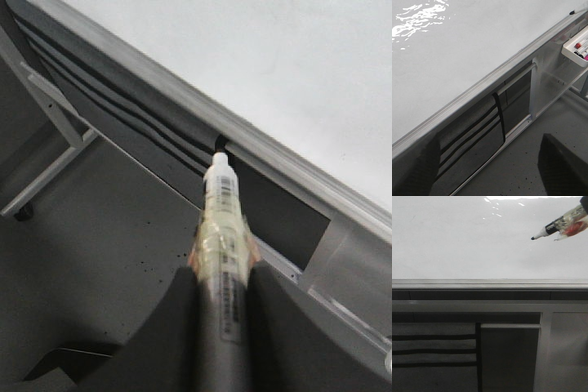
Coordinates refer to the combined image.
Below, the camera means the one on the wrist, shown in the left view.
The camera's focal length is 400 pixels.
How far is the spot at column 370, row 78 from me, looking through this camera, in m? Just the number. 0.227
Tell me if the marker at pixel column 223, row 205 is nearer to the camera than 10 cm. no
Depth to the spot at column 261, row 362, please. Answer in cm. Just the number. 8.4
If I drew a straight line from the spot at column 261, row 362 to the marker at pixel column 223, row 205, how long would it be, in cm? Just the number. 6.5
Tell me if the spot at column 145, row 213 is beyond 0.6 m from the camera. yes
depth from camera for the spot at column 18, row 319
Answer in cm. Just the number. 113.3
